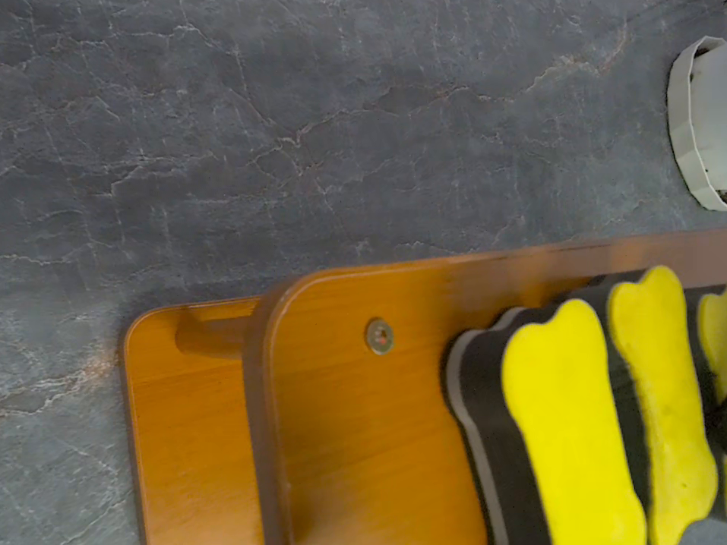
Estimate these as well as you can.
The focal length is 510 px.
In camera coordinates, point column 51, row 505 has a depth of 187 millimeters.
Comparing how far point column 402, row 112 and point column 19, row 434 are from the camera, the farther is point column 402, row 112.
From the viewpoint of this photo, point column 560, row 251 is 166 millimeters away.
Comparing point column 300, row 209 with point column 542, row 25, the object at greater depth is point column 542, row 25.
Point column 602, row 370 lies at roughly 137 millimeters from the camera.
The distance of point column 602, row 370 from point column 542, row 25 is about 372 millimeters.
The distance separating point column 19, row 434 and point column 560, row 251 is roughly 207 millimeters.
